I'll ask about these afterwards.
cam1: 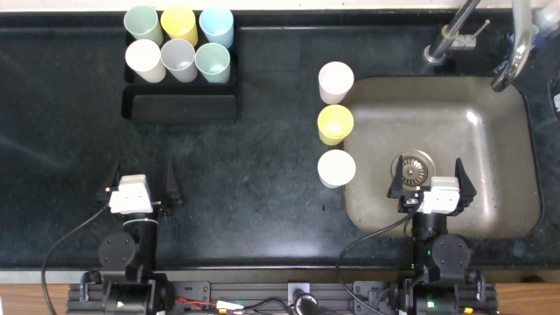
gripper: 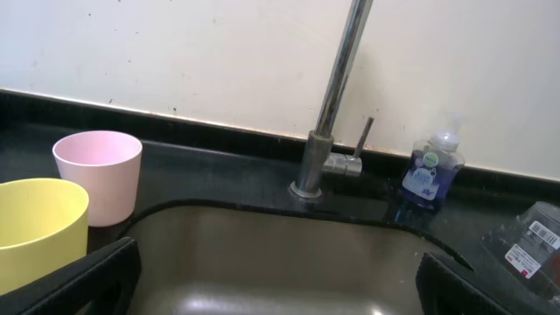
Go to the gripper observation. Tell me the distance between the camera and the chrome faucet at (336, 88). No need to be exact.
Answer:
About 36 cm.
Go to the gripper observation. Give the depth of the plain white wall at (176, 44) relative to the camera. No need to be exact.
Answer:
About 42 cm.
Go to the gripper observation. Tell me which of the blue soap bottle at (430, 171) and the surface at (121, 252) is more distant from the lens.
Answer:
The blue soap bottle at (430, 171).
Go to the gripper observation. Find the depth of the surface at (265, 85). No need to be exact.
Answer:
About 45 cm.
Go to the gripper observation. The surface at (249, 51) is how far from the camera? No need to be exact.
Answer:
About 43 cm.
